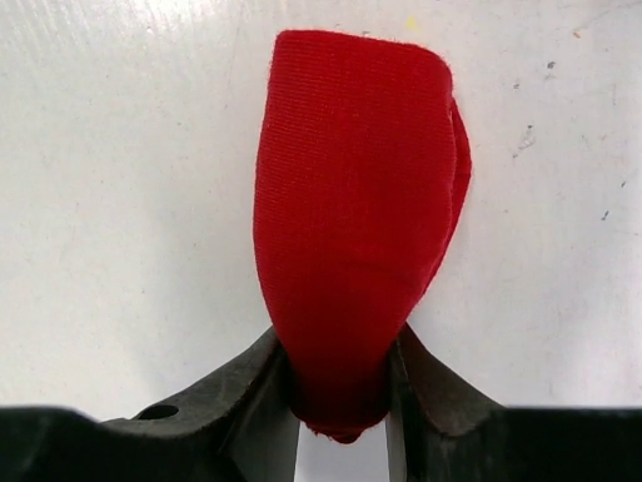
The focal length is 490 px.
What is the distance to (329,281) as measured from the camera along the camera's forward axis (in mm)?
101

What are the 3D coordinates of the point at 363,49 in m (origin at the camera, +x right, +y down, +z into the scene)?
(0.008, -0.036, 0.092)

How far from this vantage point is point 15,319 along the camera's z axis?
157mm

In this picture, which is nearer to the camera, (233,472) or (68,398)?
(233,472)

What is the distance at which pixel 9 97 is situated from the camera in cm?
13.4

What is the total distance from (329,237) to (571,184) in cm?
8.1

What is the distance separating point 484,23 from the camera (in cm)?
12.4

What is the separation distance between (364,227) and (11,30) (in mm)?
103

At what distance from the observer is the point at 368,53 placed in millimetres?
92

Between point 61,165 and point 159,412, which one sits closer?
point 159,412

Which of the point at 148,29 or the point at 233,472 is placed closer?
the point at 233,472

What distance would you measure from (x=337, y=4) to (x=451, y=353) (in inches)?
4.25

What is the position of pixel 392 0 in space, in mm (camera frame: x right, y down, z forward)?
(18, -60, 123)

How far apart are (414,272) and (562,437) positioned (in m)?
0.076

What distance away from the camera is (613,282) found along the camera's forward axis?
14.6 cm

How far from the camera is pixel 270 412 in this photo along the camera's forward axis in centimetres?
9.1

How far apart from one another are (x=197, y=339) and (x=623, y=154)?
0.455 feet

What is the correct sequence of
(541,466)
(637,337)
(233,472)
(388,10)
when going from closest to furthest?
(541,466), (233,472), (388,10), (637,337)

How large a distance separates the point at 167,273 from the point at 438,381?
9.3 cm

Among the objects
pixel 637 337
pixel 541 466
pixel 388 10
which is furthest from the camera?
pixel 637 337

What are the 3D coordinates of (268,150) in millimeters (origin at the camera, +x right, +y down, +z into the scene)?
(-10, -18, 101)

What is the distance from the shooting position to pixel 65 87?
0.436 feet

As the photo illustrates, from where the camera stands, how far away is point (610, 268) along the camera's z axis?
144 mm
